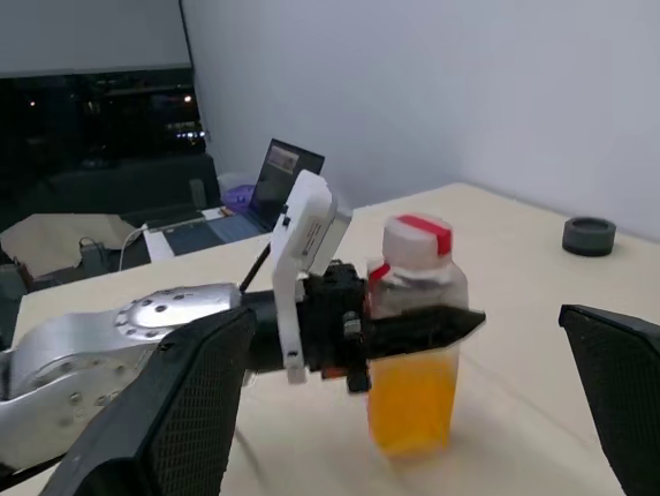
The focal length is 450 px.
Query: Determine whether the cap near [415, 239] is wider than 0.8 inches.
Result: Yes.
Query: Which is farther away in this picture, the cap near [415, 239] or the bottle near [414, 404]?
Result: The farther one is the bottle.
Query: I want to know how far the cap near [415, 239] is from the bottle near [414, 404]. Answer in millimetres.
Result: My estimate is 121 millimetres.
